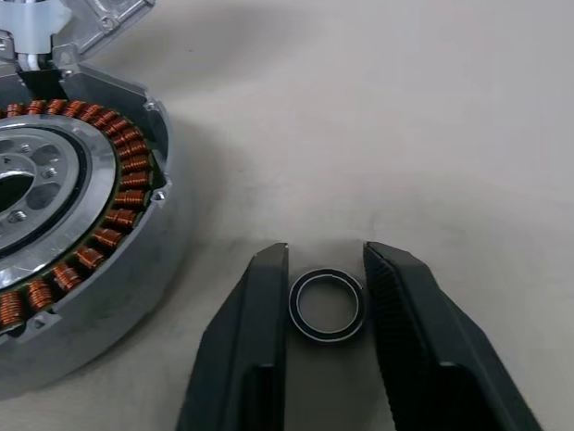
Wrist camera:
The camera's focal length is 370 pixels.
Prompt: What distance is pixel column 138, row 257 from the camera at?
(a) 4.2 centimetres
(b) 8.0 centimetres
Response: (b) 8.0 centimetres

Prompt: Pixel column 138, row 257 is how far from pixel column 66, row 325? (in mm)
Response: 19 millimetres

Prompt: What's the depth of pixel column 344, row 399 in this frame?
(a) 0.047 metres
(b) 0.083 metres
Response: (b) 0.083 metres

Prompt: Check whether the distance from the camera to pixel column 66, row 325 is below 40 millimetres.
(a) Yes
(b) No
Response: (b) No

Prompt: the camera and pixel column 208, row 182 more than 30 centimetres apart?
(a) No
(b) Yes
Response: (a) No

